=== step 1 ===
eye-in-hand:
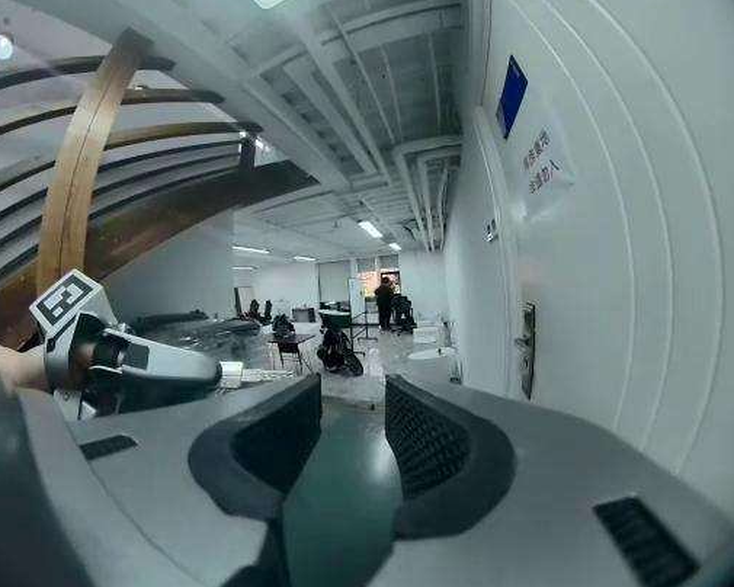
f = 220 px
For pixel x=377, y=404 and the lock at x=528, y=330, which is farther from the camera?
pixel x=377, y=404
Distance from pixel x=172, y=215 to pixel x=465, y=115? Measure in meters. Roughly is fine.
1.7 metres
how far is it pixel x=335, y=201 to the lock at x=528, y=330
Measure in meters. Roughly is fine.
2.5 metres
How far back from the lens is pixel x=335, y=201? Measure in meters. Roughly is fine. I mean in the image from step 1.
2.6 metres
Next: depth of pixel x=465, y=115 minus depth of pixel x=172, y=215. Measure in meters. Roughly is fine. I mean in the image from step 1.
0.3 metres
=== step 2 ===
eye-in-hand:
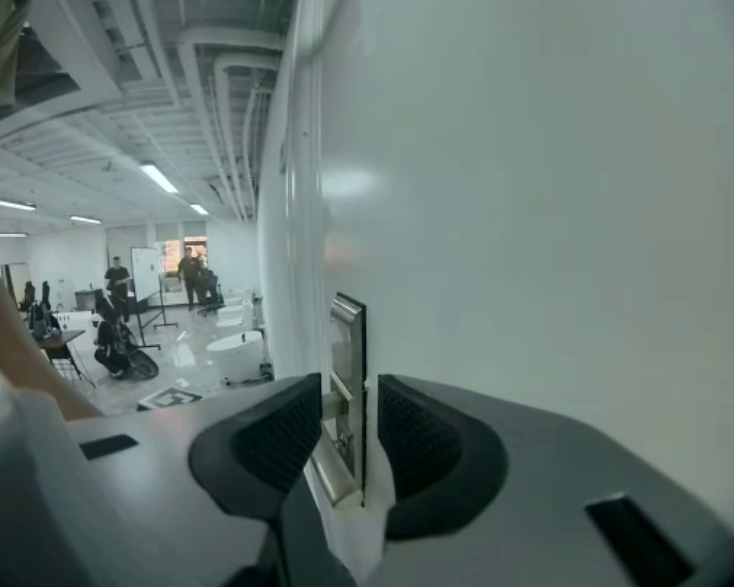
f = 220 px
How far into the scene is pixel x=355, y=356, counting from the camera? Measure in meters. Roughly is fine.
0.2 metres
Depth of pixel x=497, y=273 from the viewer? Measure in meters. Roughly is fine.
0.1 metres
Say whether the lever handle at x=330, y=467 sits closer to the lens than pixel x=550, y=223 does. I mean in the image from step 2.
no
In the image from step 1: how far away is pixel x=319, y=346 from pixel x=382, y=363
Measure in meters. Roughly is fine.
1.2 metres
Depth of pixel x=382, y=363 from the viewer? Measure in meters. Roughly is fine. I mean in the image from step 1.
4.1 metres
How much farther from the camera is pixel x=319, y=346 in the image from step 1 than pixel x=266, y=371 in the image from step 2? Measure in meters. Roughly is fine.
1.5 metres
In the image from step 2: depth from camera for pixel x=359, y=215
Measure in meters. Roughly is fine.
0.2 metres
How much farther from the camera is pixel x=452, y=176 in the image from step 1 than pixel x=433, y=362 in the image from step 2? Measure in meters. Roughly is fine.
2.0 metres
